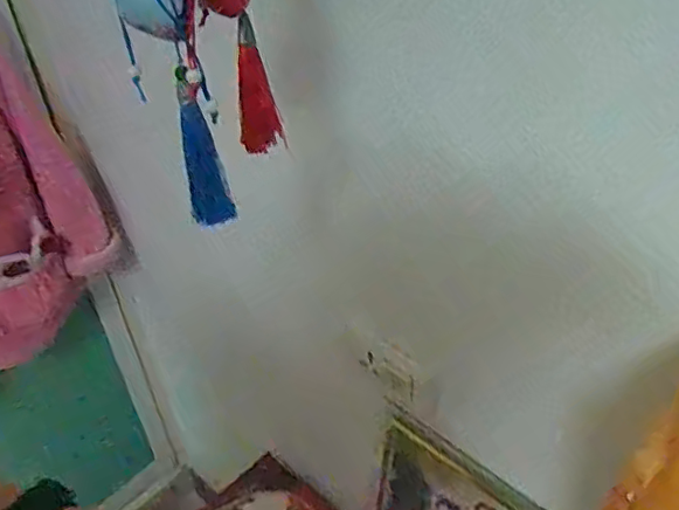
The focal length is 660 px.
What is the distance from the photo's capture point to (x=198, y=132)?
37.4 centimetres

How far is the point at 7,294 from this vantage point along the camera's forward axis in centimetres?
87.9

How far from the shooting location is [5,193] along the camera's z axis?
0.79 m

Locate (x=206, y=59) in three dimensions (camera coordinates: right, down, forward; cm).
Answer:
(-12.2, -17.9, 58.8)

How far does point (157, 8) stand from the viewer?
1.016 ft

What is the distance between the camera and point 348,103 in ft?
1.83

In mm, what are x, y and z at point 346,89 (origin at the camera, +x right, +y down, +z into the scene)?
(6, -140, 552)

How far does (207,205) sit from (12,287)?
0.59 m

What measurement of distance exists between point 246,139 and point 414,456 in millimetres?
485

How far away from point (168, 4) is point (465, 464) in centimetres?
60.2

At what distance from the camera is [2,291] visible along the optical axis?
86.9 centimetres

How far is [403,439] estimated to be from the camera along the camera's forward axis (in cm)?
75.8

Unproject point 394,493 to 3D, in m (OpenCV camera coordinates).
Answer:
(0.060, 0.267, 0.771)

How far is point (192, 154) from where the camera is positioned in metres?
0.39

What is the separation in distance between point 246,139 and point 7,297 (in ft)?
2.09

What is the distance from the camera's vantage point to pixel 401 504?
2.528 feet
